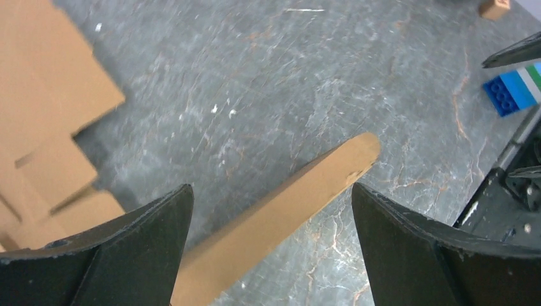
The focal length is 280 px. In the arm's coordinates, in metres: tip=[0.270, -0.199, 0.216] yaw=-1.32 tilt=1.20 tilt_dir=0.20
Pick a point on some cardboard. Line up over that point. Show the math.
Cardboard: at (215, 264)
Going straight down, the gripper lands at: (259, 205)
Offset right in the image: about -0.032 m
Offset up in the image: about -0.043 m
Image right, in the arm's axes = (cos(yaw), sin(yaw)) = (cos(-1.32), sin(-1.32)) = (0.248, -0.969)
Image up, in the arm's axes = (-sin(yaw), cos(yaw)) = (0.969, 0.248)
Move = offset right * image right + offset up * image up = -0.032 * (0.248, -0.969) + (-0.043) * (0.969, 0.248) = (-0.050, 0.020) m
Goal = tip + move = (0.270, -0.199) + (-0.050, 0.020) = (0.220, -0.179) m
Length of the move = sqrt((-0.050)^2 + 0.020^2) = 0.054 m
Already lined up (within 0.02 m)? 0.054 >= 0.02, so no
